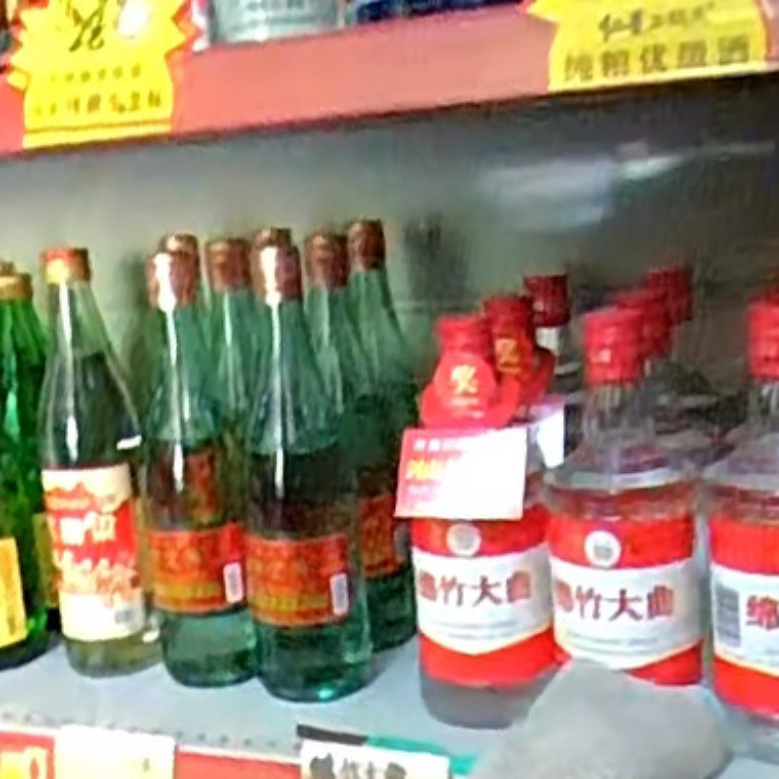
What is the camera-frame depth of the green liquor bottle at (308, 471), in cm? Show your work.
Edge pixels: (270, 239), (314, 701)
Real size across the line of sight ≈ 27.0 cm
Size in pixels = √((314 - 270)² + (701 - 239)²) = 464 px
Focal length ≈ 1240 px
Depth = focal length × real size / size in pixels = 1240 × 27.0 / 464 = 72.2 cm
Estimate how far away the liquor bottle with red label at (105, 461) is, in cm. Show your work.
Edge pixels: (75, 247), (108, 677)
Real size across the line of sight ≈ 26.9 cm
Size in pixels = √((108 - 75)² + (677 - 247)²) = 431 px
Depth = focal length × real size / size in pixels = 1240 × 26.9 / 431 = 77.4 cm
